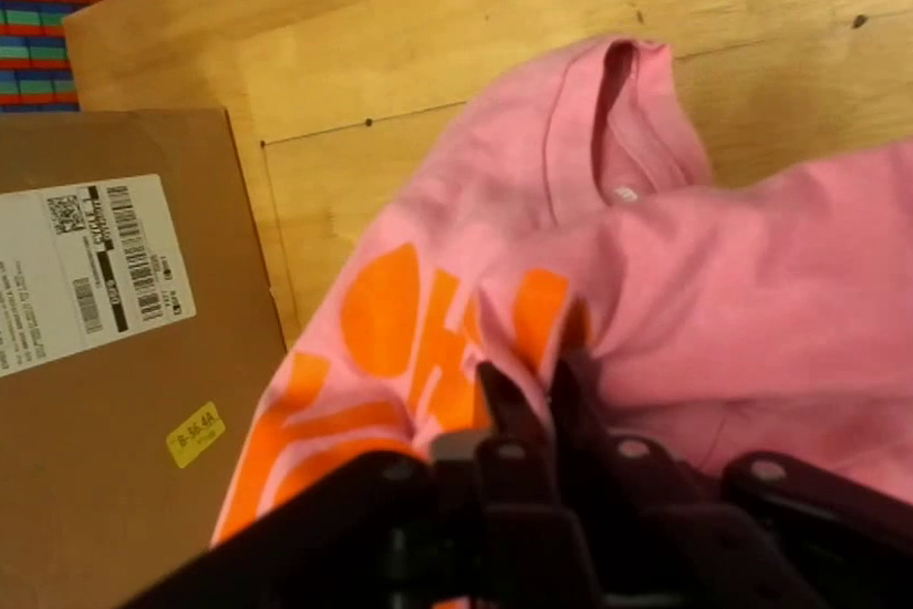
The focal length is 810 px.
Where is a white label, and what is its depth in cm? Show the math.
Position in the image: (69, 277)
Edges: (47, 187), (95, 348)
Size in pixels = sqrt((95 - 47)**2 + (348 - 187)**2) = 168 px
Actual size ~ 10.2 cm
Depth = focal length * actual size / size in pixels = 810 * 10.2 / 168 = 49.2 cm
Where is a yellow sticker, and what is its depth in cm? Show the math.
Position in the image: (195, 436)
Edges: (172, 455), (220, 414)
Size in pixels = sqrt((220 - 172)**2 + (455 - 414)**2) = 63 px
Actual size ~ 4.5 cm
Depth = focal length * actual size / size in pixels = 810 * 4.5 / 63 = 57.9 cm
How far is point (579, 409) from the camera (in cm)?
14.4
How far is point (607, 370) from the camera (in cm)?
16.8
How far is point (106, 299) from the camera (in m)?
0.52
